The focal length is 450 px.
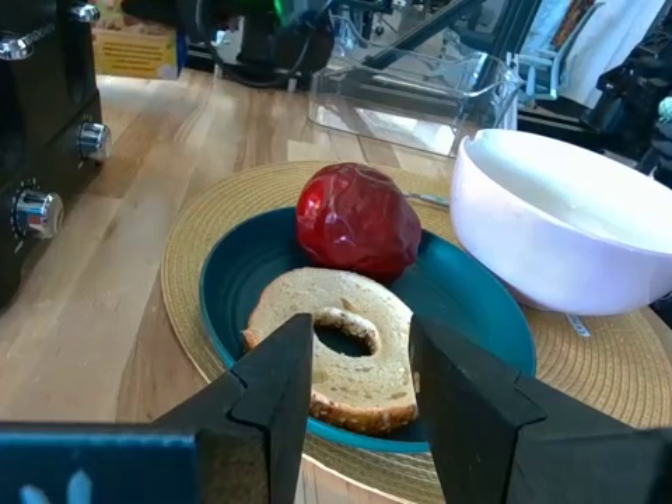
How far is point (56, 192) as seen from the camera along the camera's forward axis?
0.294 meters

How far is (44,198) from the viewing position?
24.9 centimetres

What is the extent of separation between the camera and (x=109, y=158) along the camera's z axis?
1.314ft

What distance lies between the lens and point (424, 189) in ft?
1.572

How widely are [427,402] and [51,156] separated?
286mm

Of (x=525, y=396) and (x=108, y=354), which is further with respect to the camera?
(x=108, y=354)

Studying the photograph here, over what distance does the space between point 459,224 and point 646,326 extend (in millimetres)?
175

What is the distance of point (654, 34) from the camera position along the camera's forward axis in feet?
2.386

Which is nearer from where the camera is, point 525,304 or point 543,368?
point 543,368

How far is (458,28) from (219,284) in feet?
1.963

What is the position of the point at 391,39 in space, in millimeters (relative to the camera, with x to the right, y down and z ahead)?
(83, -322, 690)

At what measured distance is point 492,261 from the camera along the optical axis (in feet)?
1.057

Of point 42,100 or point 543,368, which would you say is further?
point 543,368

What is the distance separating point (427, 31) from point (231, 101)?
31.9 centimetres

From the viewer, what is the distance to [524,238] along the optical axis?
0.293 meters

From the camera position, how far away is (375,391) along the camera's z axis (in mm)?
222

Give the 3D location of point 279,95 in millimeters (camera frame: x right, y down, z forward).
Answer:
(-81, -222, 643)
